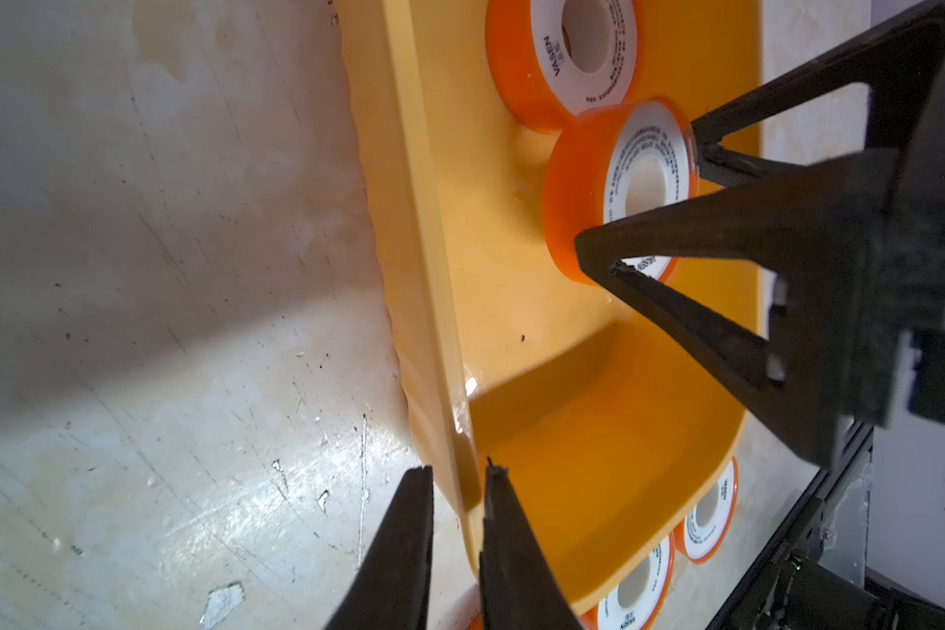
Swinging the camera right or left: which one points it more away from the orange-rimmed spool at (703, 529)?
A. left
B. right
A
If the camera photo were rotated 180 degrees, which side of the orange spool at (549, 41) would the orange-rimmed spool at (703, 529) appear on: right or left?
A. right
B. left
B
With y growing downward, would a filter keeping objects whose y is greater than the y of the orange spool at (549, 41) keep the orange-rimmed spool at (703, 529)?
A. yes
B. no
A
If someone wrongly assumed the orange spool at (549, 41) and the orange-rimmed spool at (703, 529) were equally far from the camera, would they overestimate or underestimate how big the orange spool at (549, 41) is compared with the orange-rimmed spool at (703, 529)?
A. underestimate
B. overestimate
B
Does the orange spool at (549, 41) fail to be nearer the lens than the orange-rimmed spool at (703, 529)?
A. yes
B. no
B
